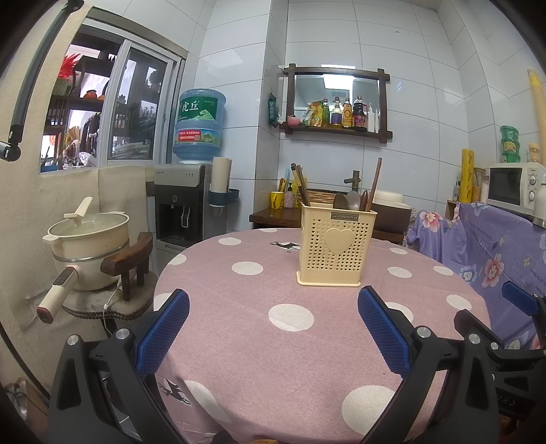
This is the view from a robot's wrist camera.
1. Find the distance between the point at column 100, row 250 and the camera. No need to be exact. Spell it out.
Thirty-nine centimetres.
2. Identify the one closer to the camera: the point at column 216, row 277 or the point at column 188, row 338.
The point at column 188, row 338.
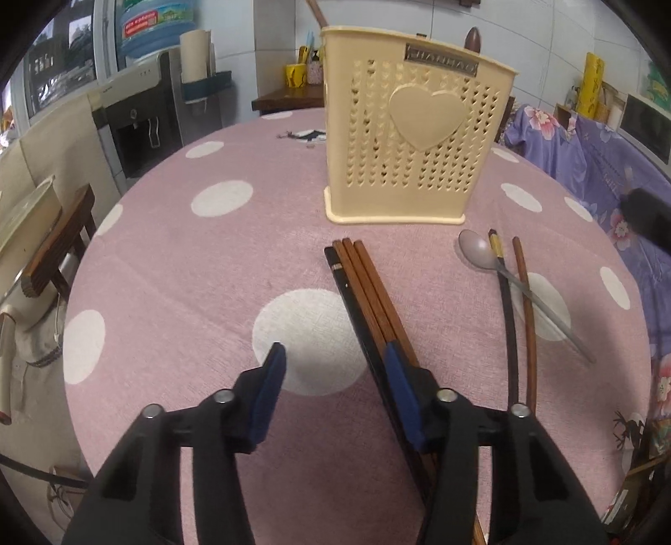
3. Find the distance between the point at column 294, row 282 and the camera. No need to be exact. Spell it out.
Seventeen centimetres.
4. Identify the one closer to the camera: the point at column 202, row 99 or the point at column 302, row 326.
The point at column 302, row 326.
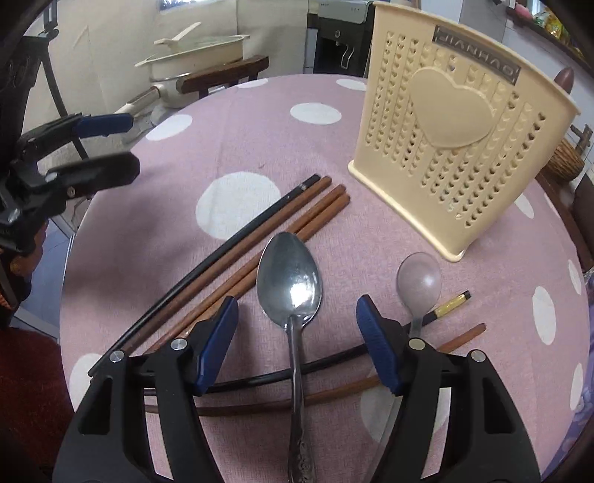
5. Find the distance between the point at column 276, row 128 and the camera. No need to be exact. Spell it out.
Twenty-four centimetres.
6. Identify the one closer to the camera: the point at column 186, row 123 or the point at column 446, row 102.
The point at column 446, row 102.
